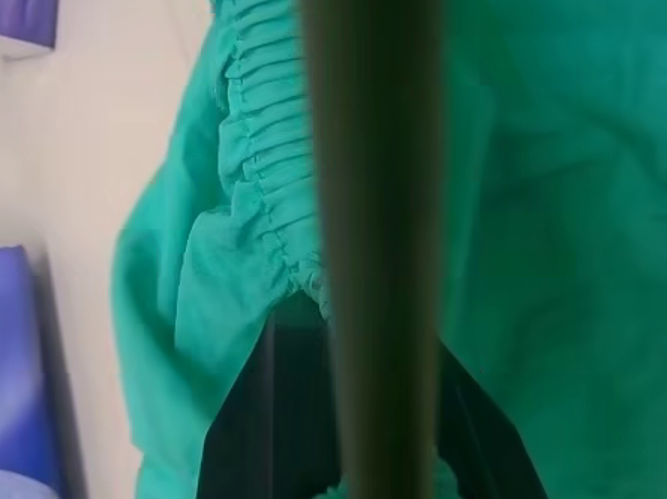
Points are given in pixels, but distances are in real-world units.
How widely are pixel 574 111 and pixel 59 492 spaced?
37.9cm

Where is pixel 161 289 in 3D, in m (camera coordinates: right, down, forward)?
(-0.037, 0.009, 0.123)

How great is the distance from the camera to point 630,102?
0.146 metres

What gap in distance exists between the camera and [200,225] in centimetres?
10.9

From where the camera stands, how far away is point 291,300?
0.089m

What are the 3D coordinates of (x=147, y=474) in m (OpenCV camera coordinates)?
(-0.043, 0.052, 0.132)

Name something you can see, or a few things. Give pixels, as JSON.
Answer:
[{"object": "wire hanger", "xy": [370, 194]}]

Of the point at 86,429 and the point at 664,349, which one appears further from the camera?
the point at 86,429

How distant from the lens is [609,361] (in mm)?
145

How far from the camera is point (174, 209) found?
118mm

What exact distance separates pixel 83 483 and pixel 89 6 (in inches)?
13.12

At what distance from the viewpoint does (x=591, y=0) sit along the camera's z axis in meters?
0.154

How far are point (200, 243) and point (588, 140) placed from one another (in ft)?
0.334

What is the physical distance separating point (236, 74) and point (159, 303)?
54mm

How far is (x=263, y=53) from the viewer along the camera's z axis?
91 millimetres

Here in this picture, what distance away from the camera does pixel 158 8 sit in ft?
1.087

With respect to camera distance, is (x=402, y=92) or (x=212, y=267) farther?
(x=212, y=267)

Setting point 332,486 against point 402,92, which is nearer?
point 332,486
